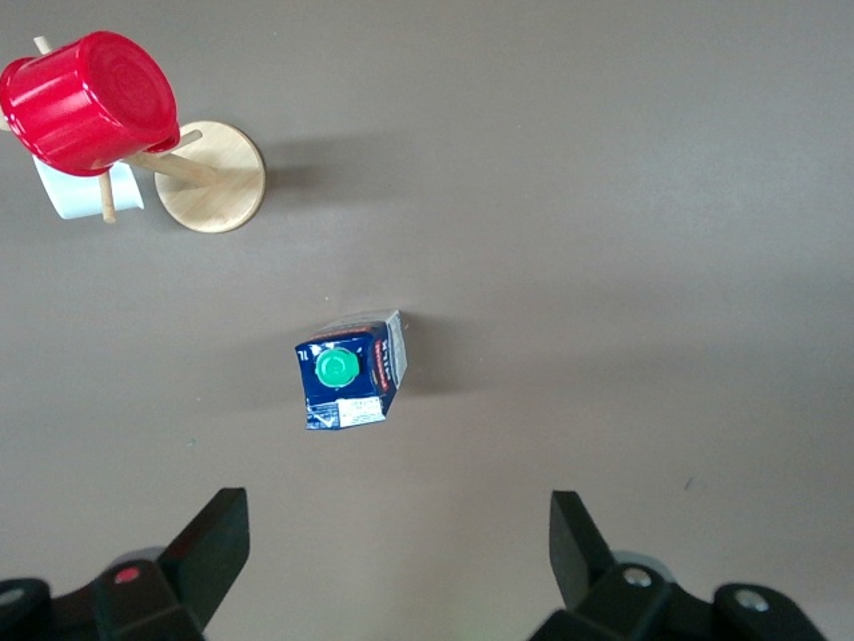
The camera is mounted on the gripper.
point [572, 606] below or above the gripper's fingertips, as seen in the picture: below
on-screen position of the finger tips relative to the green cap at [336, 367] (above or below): below
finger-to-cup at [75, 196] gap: 17.3 inches
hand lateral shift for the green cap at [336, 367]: left 2.7 inches
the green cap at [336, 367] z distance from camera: 16.8 inches
